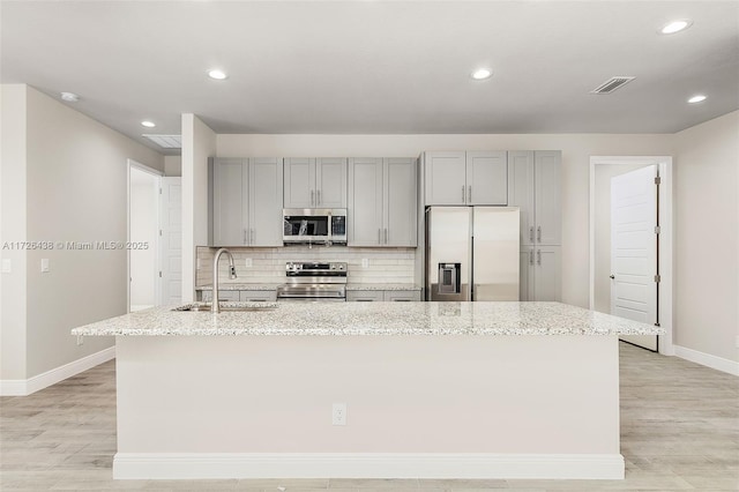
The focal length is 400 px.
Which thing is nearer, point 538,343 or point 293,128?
point 538,343

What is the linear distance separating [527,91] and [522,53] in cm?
76

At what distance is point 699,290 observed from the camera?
14.8ft

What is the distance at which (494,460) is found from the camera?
7.32 feet

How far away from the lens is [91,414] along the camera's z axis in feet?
10.1

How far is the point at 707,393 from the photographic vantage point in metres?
3.55

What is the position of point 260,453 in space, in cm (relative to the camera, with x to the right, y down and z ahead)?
(-61, 116, 224)

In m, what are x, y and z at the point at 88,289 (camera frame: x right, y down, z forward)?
(-3.00, 0.46, 4.29)

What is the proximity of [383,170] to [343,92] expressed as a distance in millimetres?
1226

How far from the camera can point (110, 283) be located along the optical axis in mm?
4680

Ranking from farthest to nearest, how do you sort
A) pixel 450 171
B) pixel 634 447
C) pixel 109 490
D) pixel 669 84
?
pixel 450 171
pixel 669 84
pixel 634 447
pixel 109 490

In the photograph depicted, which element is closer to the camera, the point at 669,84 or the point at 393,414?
the point at 393,414

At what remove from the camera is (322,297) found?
173 inches

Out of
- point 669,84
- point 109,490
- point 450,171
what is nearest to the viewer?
point 109,490

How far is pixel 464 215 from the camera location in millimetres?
4152

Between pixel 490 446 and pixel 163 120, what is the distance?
14.2 feet

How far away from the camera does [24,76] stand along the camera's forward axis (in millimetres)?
3289

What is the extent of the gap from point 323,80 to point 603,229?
4807 mm

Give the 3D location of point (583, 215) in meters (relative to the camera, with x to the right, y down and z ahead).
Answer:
(2.61, -0.37, 4.89)

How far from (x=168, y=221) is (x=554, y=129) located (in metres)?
5.31

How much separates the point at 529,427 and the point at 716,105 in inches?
152

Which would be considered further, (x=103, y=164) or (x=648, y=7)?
(x=103, y=164)

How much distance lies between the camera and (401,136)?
487 centimetres
